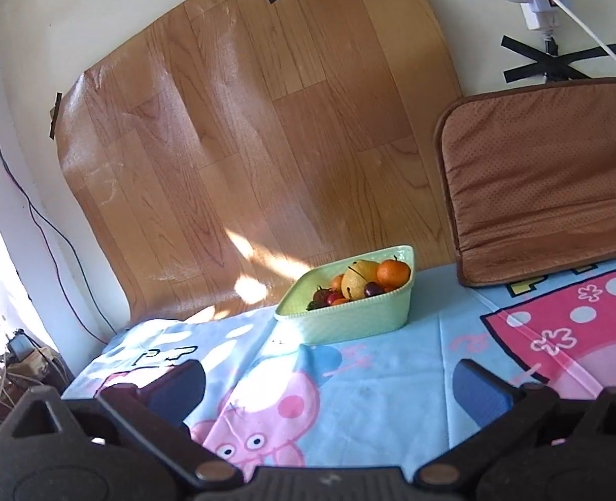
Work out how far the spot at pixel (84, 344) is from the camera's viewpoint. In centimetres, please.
About 80.4 centimetres

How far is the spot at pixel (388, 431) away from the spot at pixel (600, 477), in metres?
About 0.263 metres

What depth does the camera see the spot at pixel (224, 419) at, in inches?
About 14.5 inches

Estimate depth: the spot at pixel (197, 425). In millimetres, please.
About 371 millimetres

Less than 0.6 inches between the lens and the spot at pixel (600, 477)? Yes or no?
No

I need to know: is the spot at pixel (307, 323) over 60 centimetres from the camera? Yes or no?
No

